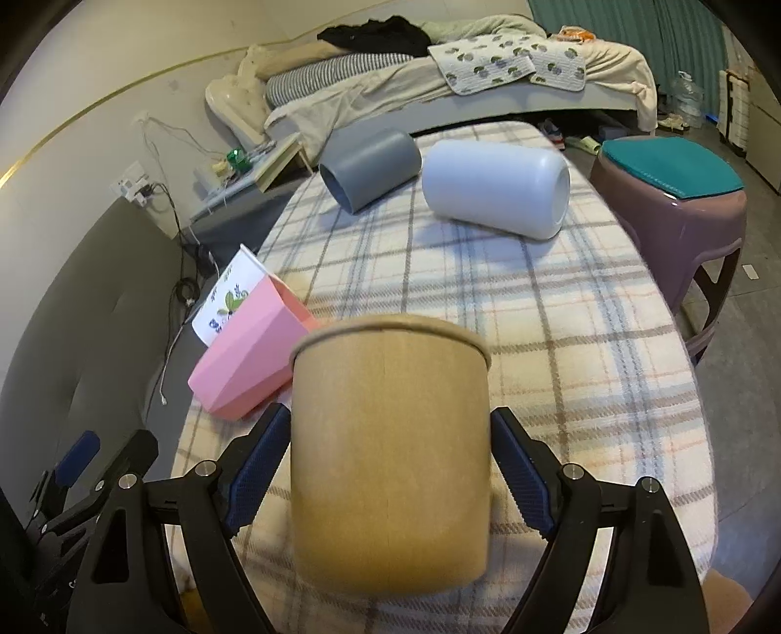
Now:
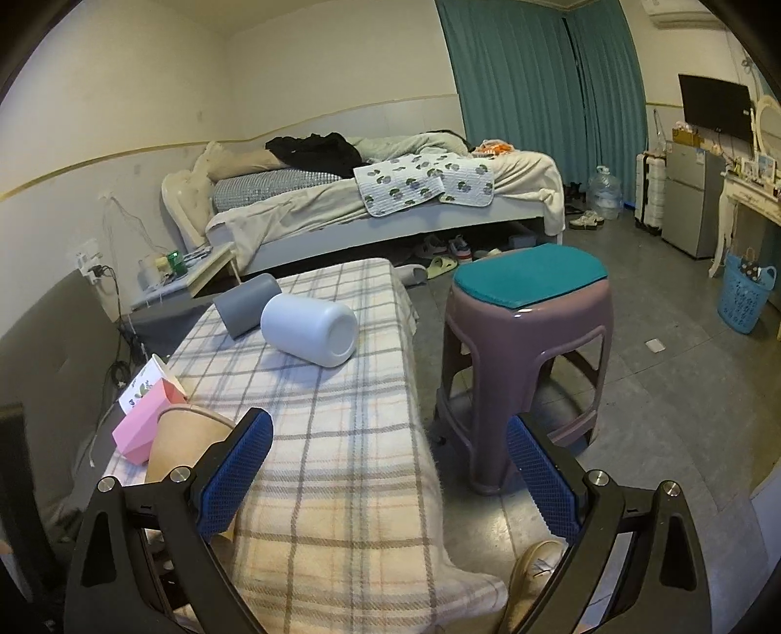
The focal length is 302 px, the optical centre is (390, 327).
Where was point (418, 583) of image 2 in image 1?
[708, 541]
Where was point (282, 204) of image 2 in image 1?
[351, 87]
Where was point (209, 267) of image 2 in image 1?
[277, 160]
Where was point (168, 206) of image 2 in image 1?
[217, 111]
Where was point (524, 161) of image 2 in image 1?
[613, 50]
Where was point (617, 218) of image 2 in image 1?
[700, 127]
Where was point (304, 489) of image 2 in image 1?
[571, 435]
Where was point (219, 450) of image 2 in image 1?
on the gripper
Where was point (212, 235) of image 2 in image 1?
[273, 130]
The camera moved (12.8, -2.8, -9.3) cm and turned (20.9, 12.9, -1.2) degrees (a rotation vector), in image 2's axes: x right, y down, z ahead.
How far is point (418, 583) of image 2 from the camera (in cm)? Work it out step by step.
Match in image 1: (708, 541)
Lens distortion: too large to triangulate
Depth ≈ 13.3 cm
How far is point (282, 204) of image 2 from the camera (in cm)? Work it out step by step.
Match in image 1: (351, 87)
Lens distortion: too large to triangulate
Depth ≈ 138.6 cm
